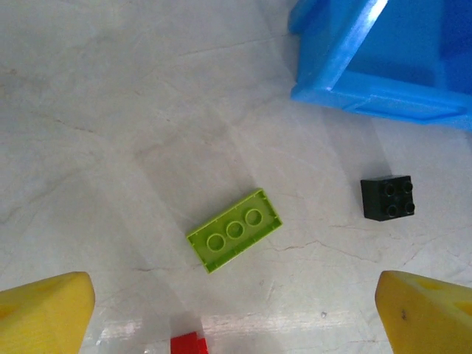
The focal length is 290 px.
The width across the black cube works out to 4 cm.
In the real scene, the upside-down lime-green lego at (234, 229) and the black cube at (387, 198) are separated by 12 cm, point to point.
